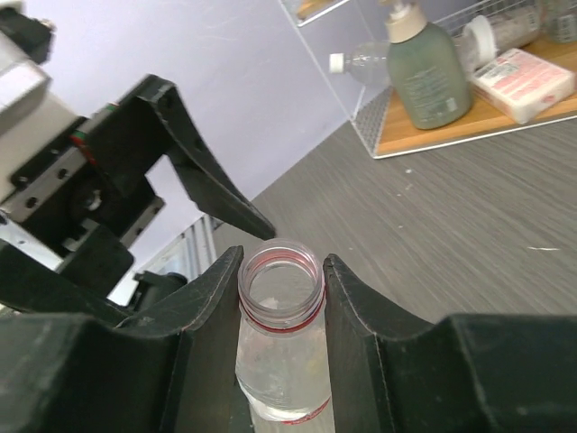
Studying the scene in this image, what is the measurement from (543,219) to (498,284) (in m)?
0.09

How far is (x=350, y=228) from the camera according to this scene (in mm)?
513

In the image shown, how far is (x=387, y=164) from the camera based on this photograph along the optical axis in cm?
54.5

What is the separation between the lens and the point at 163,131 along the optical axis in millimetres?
213

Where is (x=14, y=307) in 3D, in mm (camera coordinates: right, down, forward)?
(-123, 41, 156)

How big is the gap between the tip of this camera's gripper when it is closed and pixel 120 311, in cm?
10.5

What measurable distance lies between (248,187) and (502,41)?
521mm

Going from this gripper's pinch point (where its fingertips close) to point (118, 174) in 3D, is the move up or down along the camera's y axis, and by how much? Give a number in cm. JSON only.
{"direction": "up", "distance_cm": 4.2}

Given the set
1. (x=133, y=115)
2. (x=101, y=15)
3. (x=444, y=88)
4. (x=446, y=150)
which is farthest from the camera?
(x=101, y=15)

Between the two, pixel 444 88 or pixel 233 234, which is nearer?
pixel 444 88

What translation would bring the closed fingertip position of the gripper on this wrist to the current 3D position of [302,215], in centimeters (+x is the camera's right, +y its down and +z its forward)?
(2.4, -2.0, 44.2)

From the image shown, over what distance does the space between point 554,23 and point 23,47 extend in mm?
580

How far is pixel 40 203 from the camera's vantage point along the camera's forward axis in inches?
6.95

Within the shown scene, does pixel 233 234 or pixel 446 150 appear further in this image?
pixel 233 234

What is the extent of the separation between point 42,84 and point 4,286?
0.09 metres

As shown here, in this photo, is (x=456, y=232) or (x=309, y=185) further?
(x=309, y=185)

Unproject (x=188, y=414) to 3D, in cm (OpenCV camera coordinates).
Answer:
(-2.1, 4.1, 7.2)

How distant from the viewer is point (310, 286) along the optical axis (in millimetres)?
127

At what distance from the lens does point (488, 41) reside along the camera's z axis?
1.566 feet

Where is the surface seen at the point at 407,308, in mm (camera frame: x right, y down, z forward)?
(131, 102, 391)

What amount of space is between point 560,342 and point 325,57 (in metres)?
0.71

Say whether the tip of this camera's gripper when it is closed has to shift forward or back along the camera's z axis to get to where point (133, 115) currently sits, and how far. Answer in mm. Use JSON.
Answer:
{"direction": "forward", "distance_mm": 52}

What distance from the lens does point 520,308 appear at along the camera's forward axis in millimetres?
326

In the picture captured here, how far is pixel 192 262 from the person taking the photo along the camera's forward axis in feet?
2.32

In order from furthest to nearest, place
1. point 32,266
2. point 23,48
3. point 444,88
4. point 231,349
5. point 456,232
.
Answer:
point 444,88, point 456,232, point 32,266, point 23,48, point 231,349

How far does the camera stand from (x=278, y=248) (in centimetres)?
12.6

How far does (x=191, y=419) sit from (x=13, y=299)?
0.13 m
